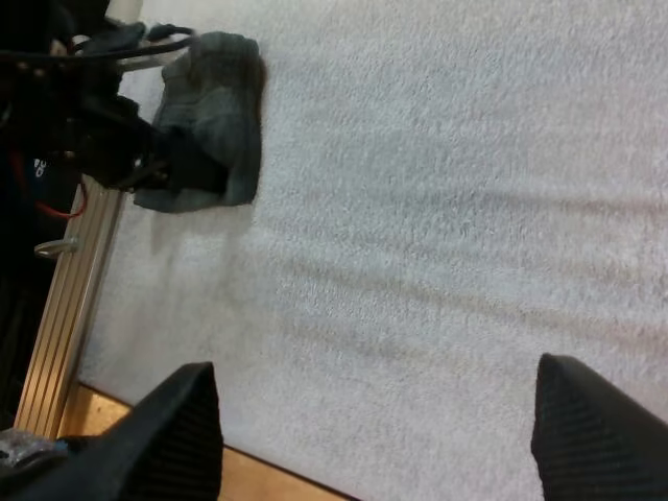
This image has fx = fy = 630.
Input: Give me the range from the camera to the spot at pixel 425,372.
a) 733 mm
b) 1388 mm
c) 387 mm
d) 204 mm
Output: c) 387 mm
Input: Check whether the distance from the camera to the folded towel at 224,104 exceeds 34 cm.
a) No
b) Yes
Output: b) Yes
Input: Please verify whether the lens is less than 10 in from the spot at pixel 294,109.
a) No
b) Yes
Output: a) No
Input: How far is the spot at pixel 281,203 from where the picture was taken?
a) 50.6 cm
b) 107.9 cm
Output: a) 50.6 cm
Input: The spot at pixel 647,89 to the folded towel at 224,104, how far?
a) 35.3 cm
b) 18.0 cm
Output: a) 35.3 cm
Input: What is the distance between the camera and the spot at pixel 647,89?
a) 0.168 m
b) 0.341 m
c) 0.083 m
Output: b) 0.341 m
